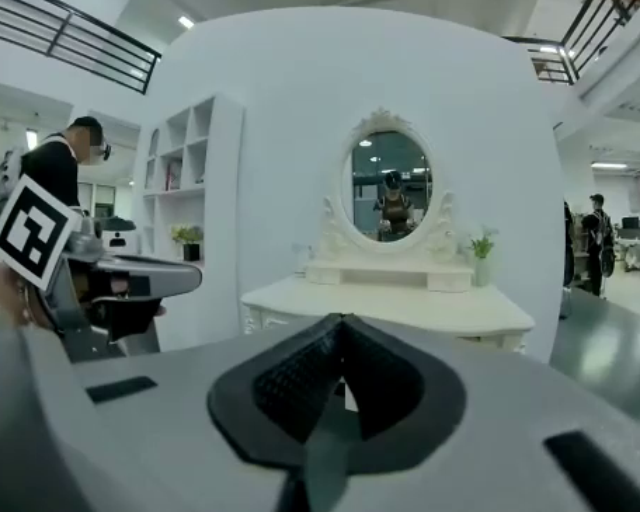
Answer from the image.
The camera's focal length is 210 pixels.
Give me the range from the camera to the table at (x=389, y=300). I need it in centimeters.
74.2 cm
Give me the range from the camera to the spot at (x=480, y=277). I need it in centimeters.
74.7 cm
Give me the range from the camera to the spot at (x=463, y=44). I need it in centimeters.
61.3 cm
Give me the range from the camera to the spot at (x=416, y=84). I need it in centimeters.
77.0 cm
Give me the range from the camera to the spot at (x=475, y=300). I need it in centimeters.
63.6 cm
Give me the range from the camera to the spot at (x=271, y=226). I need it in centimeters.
125.2 cm
